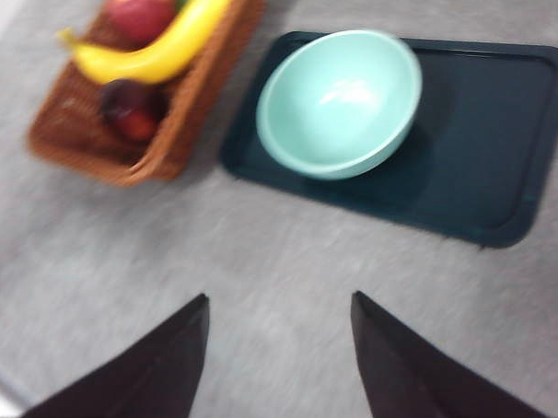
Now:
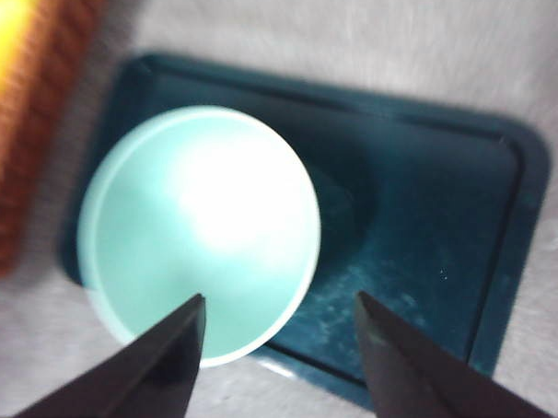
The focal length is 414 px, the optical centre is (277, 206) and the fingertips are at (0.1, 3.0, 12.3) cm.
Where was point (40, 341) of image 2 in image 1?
[196, 218]
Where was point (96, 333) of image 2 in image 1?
[240, 208]
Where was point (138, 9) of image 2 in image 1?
[286, 11]
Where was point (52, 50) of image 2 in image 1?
[236, 24]
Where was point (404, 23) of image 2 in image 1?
[473, 3]
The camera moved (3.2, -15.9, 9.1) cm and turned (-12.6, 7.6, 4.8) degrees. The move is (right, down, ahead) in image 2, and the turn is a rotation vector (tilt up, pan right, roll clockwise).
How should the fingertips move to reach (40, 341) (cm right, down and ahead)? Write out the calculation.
In image 1: (196, 218)
Lens distortion: small
Without the rotation = (196, 218) rotated by (12.6, -7.6, -4.8) degrees = (133, 134)
Parallax in y = 134 - 341 = -207 px
Pixels from centre = 134 - 206 = -72 px
Depth = (focal length * move down - pixels from centre * move ahead) / parallax = (414 * (-15.9) - (-72) * 9.1) / (-207) = (-6582.6 - (-655.2)) / (-207) = -5927.4 / (-207) = 28.6 cm
Right of the camera = (x - centre x) * depth / focal length = (40 - 277) * 28.6 / 414 = -16.4 cm
Down from the camera = (y - centre y) * depth / focal length = (341 - 206) * 28.6 / 414 = 9.3 cm
Offset = (right, down, depth) - fingertips = (-16.4, 9.3, 28.6) - (0.1, 3.0, 12.3) = (-16.5, 6.3, 16.3) cm
Between the fingers? no
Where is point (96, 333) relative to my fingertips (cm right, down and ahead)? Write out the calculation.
In image 1: (240, 208)
Lens distortion: small
Without the rotation = (240, 208) rotated by (12.6, -7.6, -4.8) degrees = (178, 120)
Parallax in y = 120 - 333 = -213 px
Pixels from centre = 120 - 206 = -86 px
Depth = (focal length * move down - pixels from centre * move ahead) / parallax = (414 * (-15.9) - (-86) * 9.1) / (-213) = (-6582.6 - (-782.6)) / (-213) = -5800 / (-213) = 27.2 cm
Right of the camera = (x - centre x) * depth / focal length = (96 - 277) * 27.2 / 414 = -11.9 cm
Down from the camera = (y - centre y) * depth / focal length = (333 - 206) * 27.2 / 414 = 8.3 cm
Offset = (right, down, depth) - fingertips = (-11.9, 8.3, 27.2) - (0.1, 3.0, 12.3) = (-12.0, 5.3, 14.9) cm
Between the fingers? no
